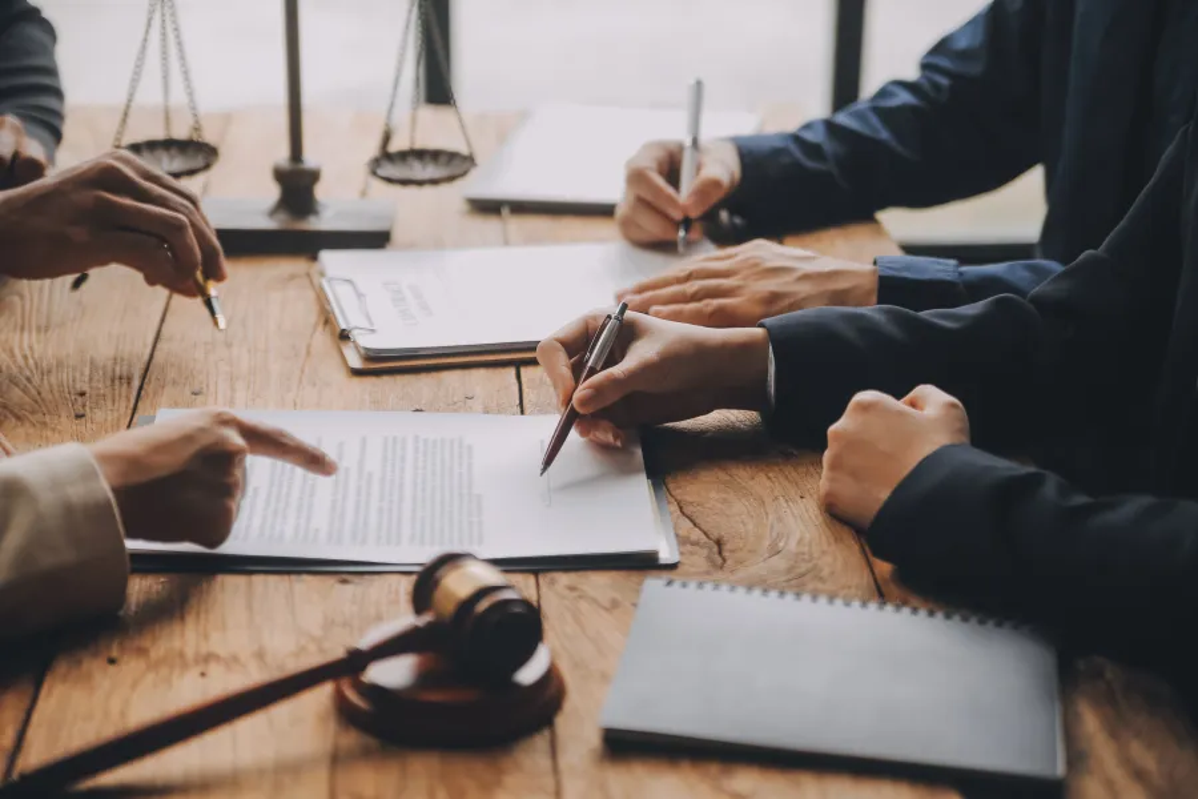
### Length of the clipboard at (x=349, y=566) (longest side)?
~28.8 cm.

### Can u tell how long the ballpoint pen at (x=690, y=155) is
~13.5 cm.

### depth from camera for the clipboard at (x=349, y=566)
~108.5 cm.

### What's the straight distance from the ballpoint pen at (x=690, y=155) over to the legal document at (x=439, y=494)?
~52.3 cm.

